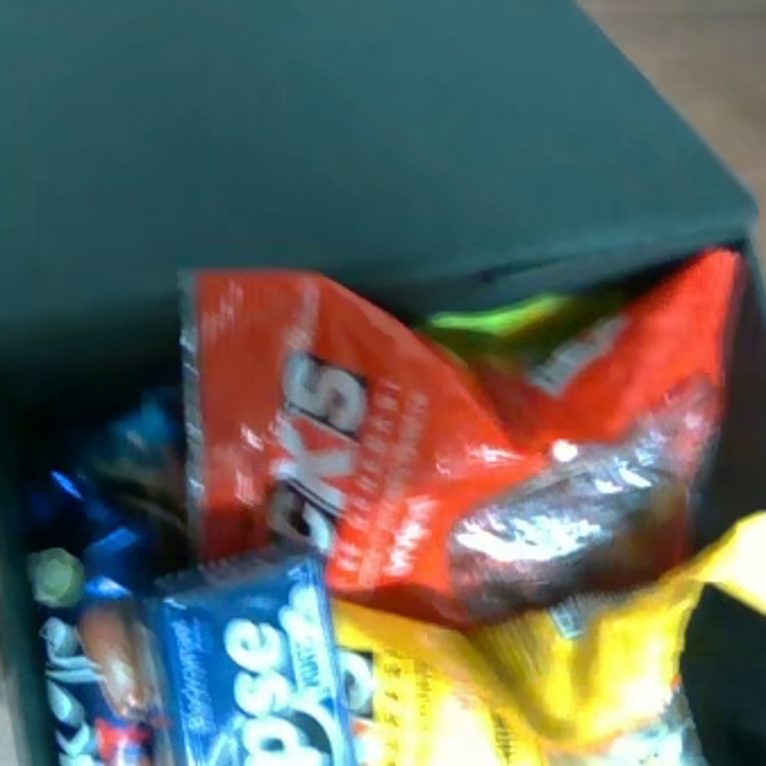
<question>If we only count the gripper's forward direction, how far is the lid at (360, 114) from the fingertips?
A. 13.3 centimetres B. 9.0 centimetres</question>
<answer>A</answer>
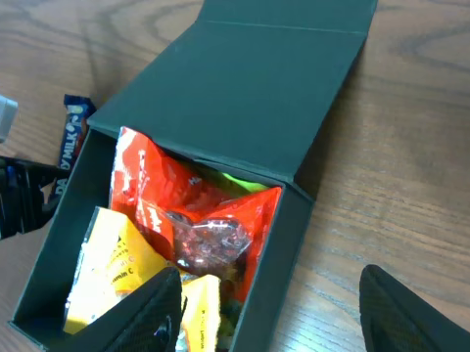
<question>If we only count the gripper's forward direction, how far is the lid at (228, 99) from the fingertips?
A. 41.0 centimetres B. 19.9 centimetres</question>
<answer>B</answer>
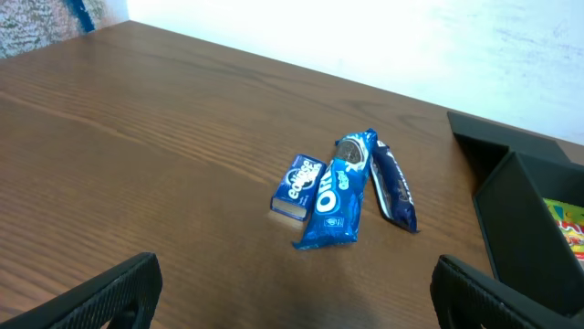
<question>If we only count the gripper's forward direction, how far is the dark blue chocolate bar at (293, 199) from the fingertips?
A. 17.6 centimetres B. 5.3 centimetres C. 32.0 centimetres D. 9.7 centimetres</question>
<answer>A</answer>
